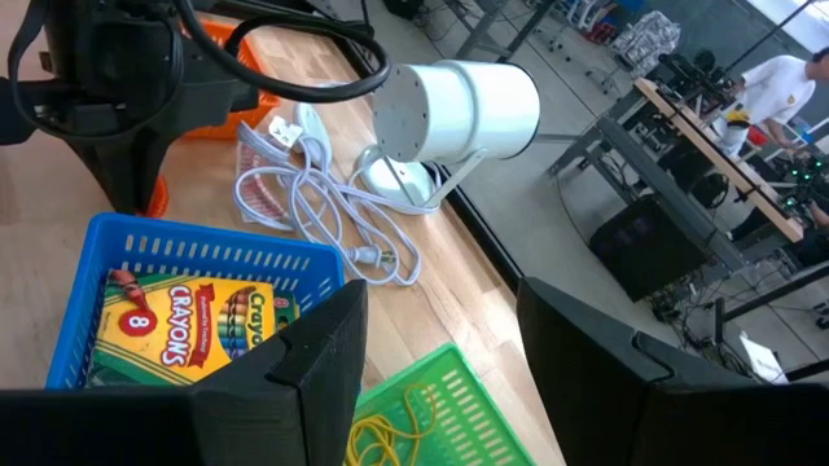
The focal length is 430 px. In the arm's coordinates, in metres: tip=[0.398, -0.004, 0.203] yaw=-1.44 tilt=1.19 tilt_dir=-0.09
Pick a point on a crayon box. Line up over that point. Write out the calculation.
Crayon box: at (175, 325)
Going straight down, the gripper lands: below the picture
Offset right in the picture: about -0.073 m
Offset up in the picture: about 0.069 m
Picture right, in the arm's axes = (cos(yaw), sin(yaw)) = (cos(-1.44), sin(-1.44)) = (0.130, -0.991)
Picture up, in the arm's axes = (-sin(yaw), cos(yaw)) = (0.991, 0.130)
Move = offset right * picture right + offset up * picture up = -0.073 * (0.130, -0.991) + 0.069 * (0.991, 0.130) = (0.059, 0.081) m
Goal = tip + move = (0.398, -0.004) + (0.059, 0.081) = (0.457, 0.077) m
Length of the move = sqrt(0.059^2 + 0.081^2) = 0.100 m
Lined up before moving (within 0.02 m)? 0.100 >= 0.02, so no
